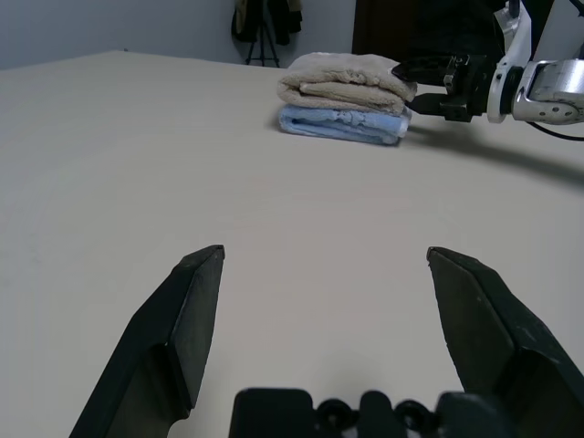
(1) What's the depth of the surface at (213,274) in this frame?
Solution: That's 4 inches.
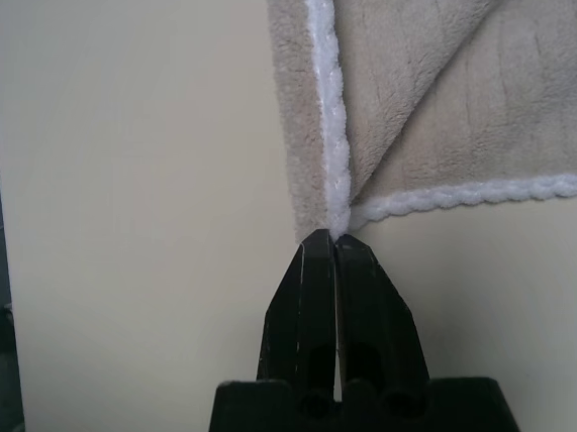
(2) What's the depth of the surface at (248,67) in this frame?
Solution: That's 6 inches.
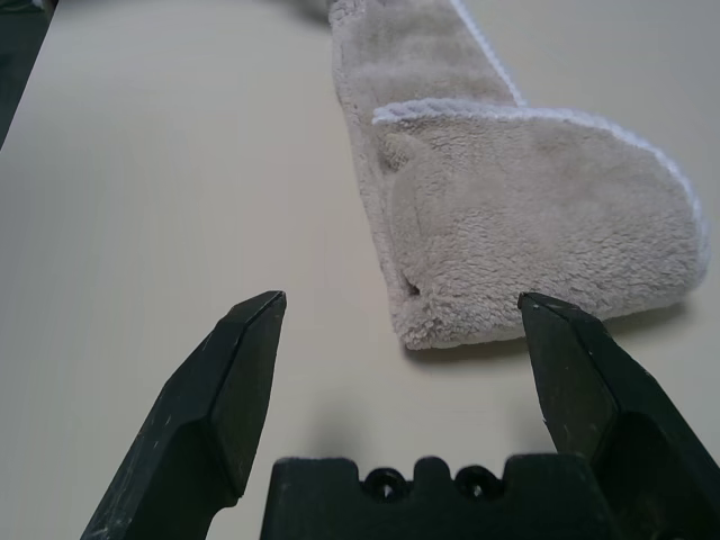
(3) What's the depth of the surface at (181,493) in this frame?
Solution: That's 3 inches.
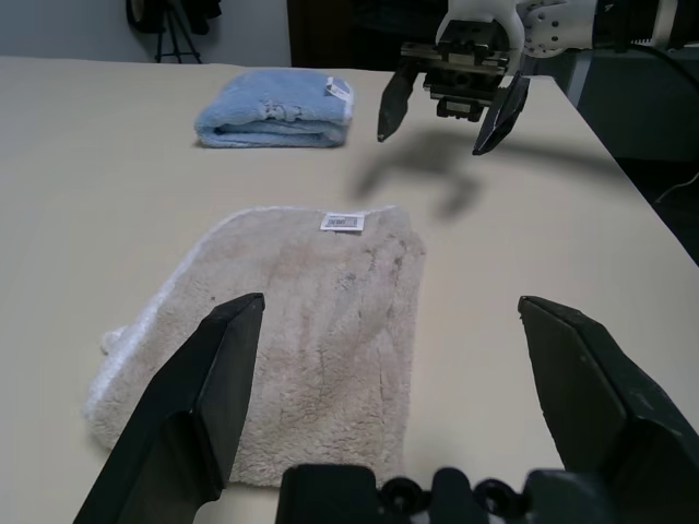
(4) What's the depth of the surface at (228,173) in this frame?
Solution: That's 16 inches.
